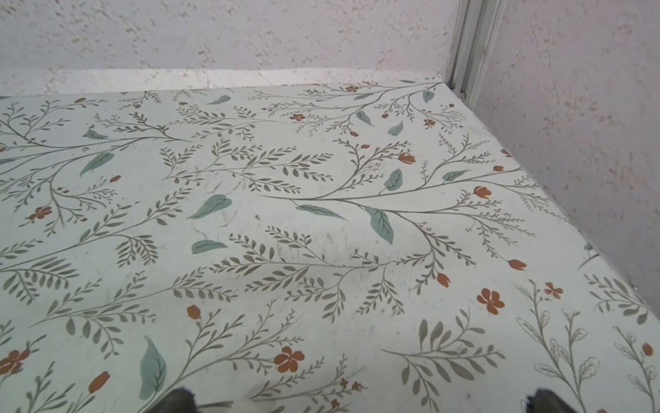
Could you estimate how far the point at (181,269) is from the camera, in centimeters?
Around 23.0 cm.
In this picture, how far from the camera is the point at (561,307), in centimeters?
The point at (561,307) sits about 20.3 cm away.
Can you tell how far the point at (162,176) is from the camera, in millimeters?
I'd estimate 300 mm.
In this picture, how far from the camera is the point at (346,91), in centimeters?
41.8 cm.
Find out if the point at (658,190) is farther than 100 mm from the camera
yep
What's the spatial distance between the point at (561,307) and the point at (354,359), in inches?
Best guess: 5.3 in.
